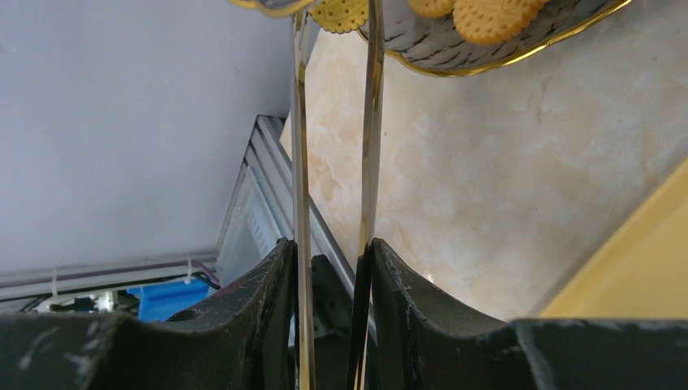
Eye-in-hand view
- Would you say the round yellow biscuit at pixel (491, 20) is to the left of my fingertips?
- no
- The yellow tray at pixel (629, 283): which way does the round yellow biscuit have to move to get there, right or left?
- right
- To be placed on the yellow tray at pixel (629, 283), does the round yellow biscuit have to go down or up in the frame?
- down
